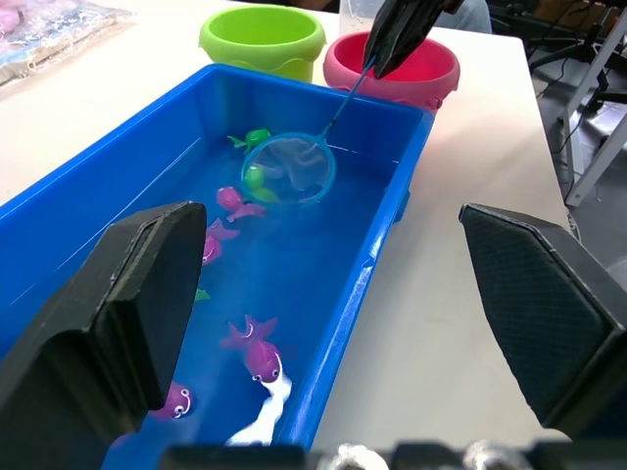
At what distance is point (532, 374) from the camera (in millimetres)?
71

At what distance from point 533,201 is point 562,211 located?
25 mm

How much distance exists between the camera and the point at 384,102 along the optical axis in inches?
11.48

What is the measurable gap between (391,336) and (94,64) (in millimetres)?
525

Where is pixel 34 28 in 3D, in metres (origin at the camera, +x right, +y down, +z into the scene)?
(-0.382, -0.277, 0.518)

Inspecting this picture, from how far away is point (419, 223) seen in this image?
1.015ft

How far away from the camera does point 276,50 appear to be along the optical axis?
334 mm

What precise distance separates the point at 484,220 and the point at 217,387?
166 millimetres

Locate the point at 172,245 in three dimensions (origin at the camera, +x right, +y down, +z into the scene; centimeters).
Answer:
(-2.7, 0.2, 7.2)

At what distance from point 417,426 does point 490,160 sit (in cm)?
28.6

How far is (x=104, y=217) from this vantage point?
256 millimetres

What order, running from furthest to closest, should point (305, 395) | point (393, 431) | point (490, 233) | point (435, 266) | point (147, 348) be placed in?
point (435, 266)
point (393, 431)
point (305, 395)
point (490, 233)
point (147, 348)

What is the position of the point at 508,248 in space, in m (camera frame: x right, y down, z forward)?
(0.040, 0.003, 0.078)

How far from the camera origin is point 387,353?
231mm

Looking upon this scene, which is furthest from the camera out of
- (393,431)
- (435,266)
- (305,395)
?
(435,266)

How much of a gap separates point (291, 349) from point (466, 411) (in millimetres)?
104

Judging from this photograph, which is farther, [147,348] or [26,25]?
[26,25]

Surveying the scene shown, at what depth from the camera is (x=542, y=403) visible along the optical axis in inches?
2.69

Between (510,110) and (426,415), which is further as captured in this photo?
(510,110)

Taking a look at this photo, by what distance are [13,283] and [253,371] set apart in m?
0.146

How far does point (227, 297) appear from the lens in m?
0.240

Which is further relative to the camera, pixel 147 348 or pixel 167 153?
pixel 167 153

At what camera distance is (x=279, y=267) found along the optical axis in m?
0.258
